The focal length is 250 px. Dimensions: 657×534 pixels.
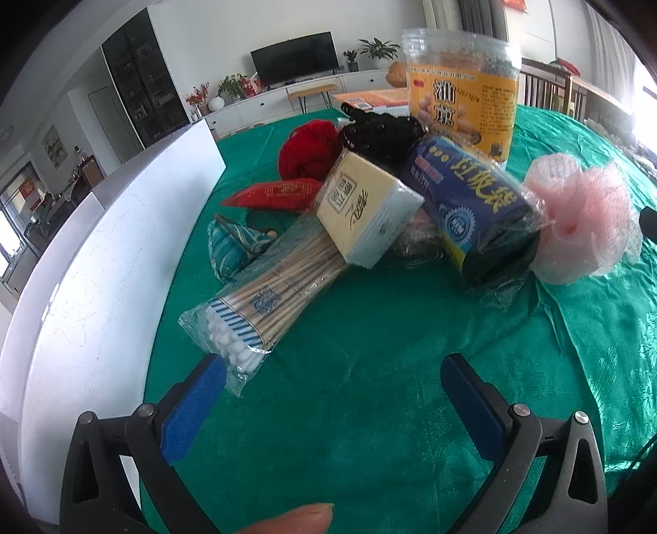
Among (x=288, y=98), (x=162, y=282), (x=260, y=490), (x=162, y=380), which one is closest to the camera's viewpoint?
(x=260, y=490)

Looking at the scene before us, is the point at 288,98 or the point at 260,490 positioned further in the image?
the point at 288,98

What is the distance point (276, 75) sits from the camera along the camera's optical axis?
201.1 cm

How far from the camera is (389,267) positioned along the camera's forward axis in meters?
0.176

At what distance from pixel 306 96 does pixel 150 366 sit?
2786 millimetres

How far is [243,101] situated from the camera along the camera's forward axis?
2.094 meters

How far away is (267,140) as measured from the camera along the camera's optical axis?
419 millimetres

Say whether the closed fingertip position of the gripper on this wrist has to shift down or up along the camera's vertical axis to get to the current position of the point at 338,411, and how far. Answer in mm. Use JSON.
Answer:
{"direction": "down", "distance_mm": 34}

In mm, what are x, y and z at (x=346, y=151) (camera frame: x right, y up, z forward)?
(11, 98, 172)

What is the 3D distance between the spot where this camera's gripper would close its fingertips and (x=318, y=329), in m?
0.029

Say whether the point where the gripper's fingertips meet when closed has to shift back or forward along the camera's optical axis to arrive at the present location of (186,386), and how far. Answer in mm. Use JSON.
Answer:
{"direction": "back", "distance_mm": 53}

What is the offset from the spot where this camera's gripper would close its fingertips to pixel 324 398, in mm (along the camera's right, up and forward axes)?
(-4, -29, -1)

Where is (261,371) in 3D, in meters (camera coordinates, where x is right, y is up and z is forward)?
(-0.044, -0.055, 0.145)

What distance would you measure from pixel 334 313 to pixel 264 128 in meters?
0.520

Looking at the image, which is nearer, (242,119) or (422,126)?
(422,126)

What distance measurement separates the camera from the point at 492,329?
13.4 centimetres

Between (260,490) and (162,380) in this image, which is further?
(162,380)

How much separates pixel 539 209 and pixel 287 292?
0.521 feet

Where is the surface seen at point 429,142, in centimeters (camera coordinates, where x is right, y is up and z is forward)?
(7.3, 10.6, 16.0)

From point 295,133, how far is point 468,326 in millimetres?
250

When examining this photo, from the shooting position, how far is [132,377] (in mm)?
141

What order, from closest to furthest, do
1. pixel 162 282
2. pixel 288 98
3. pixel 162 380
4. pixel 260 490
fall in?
pixel 260 490 < pixel 162 380 < pixel 162 282 < pixel 288 98

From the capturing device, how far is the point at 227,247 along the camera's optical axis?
0.609 ft

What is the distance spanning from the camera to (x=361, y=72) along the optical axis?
1.959m

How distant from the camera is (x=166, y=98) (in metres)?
1.879

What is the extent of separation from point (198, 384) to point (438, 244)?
6.14 inches

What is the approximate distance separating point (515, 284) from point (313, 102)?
109.48 inches
